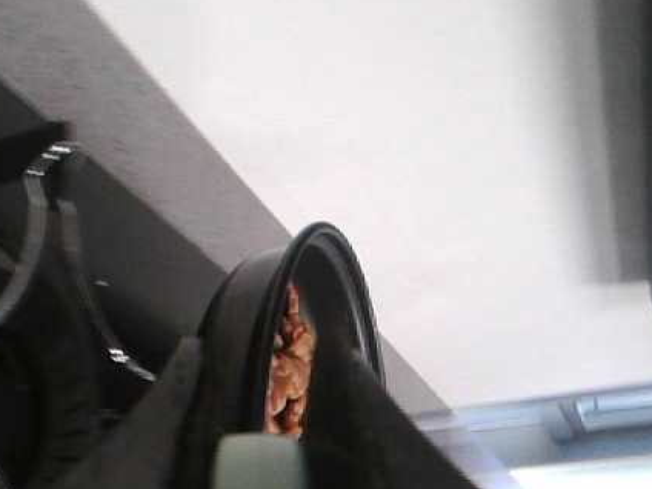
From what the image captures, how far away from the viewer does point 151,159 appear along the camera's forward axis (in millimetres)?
481

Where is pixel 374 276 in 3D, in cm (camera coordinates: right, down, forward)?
(5.0, 3.3, 79.5)

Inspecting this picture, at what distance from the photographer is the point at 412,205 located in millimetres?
665

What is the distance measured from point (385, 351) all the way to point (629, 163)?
1.367 ft

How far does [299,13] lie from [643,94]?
0.247 metres

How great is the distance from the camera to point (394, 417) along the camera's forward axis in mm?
100

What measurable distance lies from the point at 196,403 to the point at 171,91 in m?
0.446

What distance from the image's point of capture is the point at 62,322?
0.952ft

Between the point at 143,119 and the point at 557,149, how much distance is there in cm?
31.4

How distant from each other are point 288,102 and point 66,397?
298mm

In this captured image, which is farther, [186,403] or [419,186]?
[419,186]

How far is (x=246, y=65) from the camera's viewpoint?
0.496 meters

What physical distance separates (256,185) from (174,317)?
0.191 meters

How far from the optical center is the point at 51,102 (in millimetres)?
389

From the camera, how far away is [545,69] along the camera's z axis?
0.506m

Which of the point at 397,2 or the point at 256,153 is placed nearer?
the point at 397,2

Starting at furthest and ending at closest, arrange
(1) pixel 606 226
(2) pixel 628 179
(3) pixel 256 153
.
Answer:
(1) pixel 606 226, (2) pixel 628 179, (3) pixel 256 153

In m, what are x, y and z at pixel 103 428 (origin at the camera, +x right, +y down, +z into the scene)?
(-0.090, 0.075, 0.304)

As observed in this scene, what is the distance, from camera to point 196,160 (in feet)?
1.778

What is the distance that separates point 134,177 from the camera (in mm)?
456

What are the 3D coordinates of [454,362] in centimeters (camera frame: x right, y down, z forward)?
(17.3, 15.9, 104.4)

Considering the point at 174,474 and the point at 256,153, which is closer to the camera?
the point at 174,474

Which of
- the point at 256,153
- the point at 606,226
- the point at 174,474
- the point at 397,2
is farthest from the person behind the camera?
the point at 606,226
